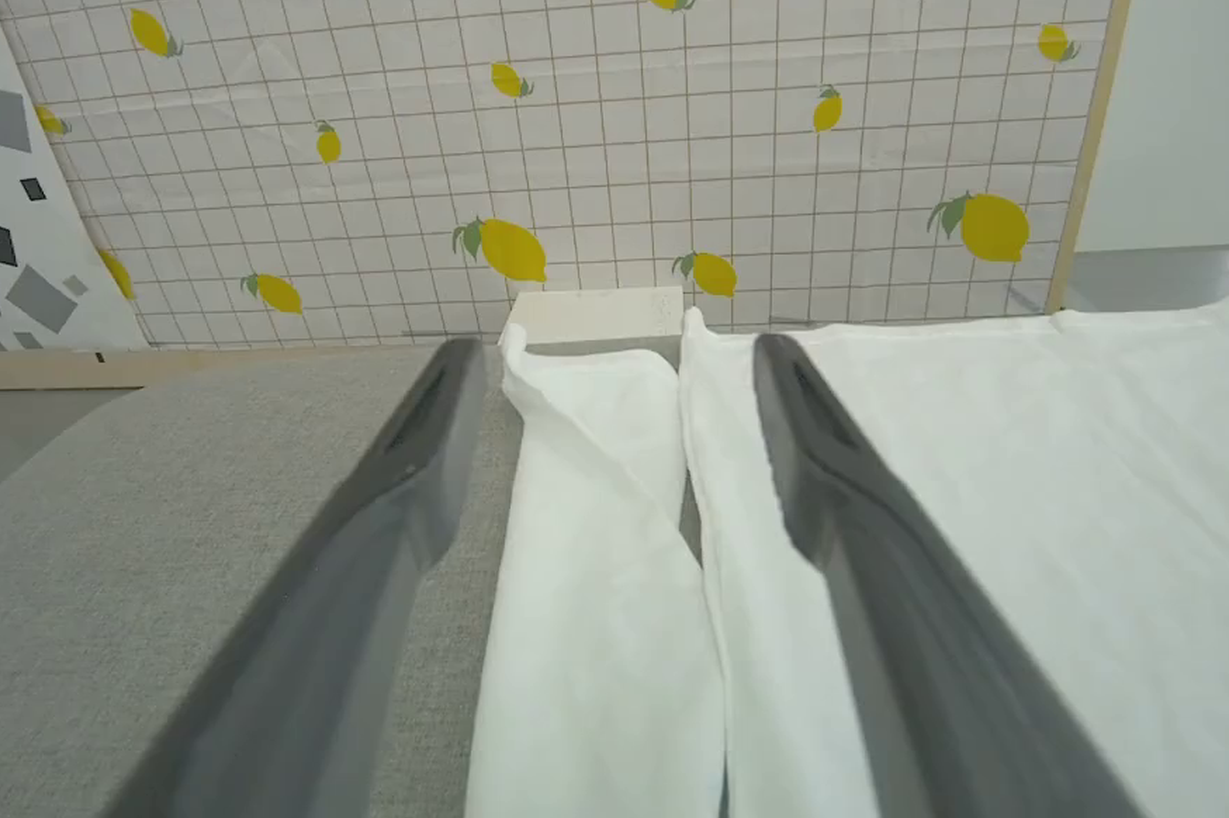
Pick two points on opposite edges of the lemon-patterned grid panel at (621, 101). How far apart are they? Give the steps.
Physical span ~ 124.3 cm
Edge pixels: (60, 143), (1102, 66)
Apparent span = sqrt((1102 - 60)**2 + (143 - 66)**2) = 1045 px
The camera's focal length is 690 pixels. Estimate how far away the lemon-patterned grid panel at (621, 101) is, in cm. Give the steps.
Distance = focal length * physical span / apparent span = 690 * 124.3 / 1045 = 82.1 cm
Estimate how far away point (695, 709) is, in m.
0.179
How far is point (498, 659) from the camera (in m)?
0.198
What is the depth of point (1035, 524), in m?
0.221
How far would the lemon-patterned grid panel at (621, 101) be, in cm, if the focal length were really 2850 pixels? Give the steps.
Distance = focal length * physical span / apparent span = 2850 * 124.3 / 1045 = 339.0 cm
